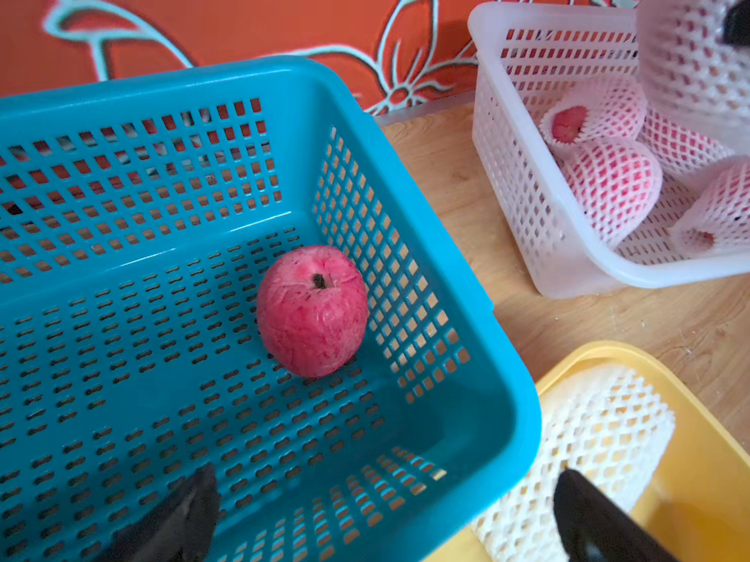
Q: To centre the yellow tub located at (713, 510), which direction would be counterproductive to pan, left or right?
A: left
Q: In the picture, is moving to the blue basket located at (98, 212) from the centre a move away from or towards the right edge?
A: away from
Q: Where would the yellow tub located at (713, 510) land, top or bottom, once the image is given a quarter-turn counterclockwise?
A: top
